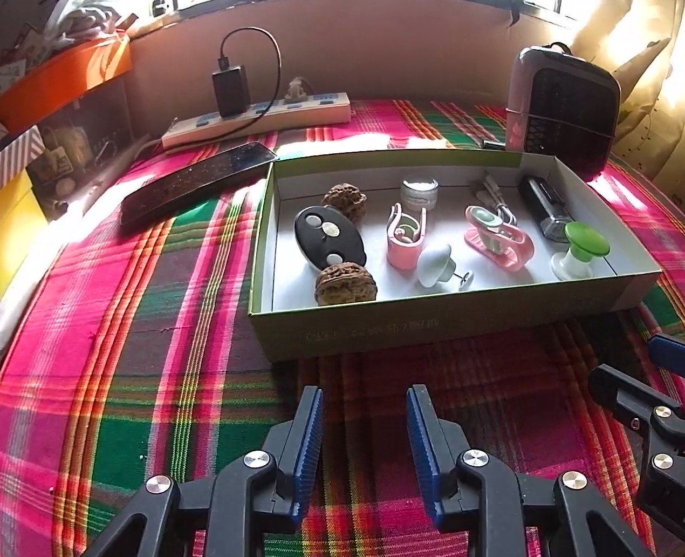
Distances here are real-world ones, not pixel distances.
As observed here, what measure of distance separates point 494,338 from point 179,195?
10.41 inches

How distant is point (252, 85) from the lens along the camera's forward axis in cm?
48.3

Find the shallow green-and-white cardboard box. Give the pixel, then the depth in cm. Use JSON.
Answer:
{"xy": [445, 317], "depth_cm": 13.5}

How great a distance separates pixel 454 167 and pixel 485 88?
0.40 m

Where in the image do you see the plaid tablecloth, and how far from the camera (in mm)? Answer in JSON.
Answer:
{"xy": [148, 376], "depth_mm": 150}

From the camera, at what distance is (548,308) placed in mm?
142

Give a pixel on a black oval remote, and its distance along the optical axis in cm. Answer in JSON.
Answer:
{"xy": [330, 238], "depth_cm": 17.9}

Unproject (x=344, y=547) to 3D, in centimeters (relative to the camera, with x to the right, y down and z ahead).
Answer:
(-0.1, 9.8, 9.3)

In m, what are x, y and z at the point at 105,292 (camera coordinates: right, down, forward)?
(-0.175, 0.005, 0.200)

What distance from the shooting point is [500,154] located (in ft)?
0.76

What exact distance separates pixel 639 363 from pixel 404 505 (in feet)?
0.52

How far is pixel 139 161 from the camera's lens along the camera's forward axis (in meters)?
0.39

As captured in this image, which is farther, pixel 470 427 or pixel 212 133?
pixel 212 133

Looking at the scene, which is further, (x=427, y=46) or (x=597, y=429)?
(x=427, y=46)

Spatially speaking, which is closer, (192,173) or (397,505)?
(397,505)

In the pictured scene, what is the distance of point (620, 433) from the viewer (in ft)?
0.35

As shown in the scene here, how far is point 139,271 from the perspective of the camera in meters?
0.21

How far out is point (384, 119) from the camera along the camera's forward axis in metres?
0.40

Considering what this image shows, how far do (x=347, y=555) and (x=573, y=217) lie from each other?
27.6 centimetres

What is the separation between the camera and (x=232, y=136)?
1.252 ft
